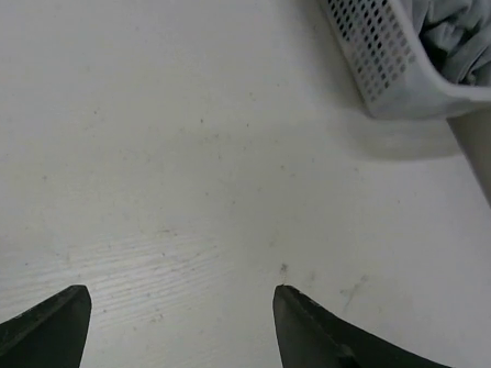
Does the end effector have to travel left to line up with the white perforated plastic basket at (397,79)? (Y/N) N
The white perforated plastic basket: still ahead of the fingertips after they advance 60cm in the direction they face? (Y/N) N
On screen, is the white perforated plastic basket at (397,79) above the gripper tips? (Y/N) Y
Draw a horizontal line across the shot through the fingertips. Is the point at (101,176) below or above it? above
